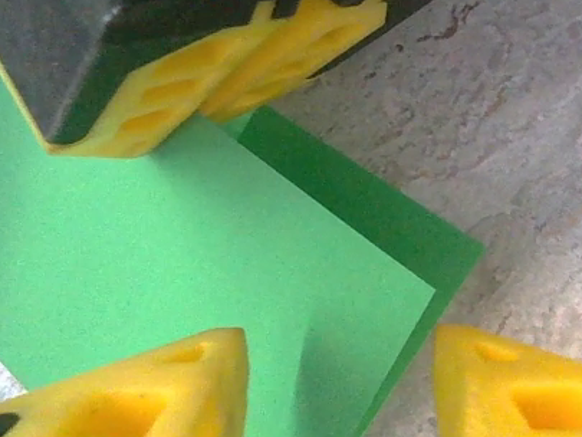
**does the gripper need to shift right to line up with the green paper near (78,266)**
no

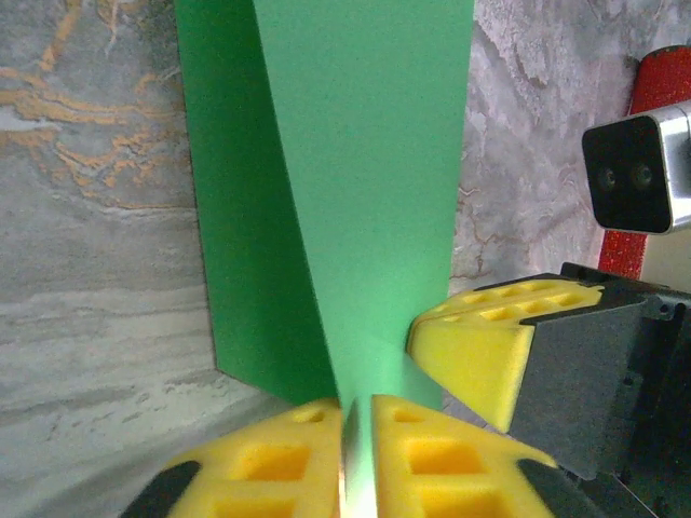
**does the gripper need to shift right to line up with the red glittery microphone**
yes

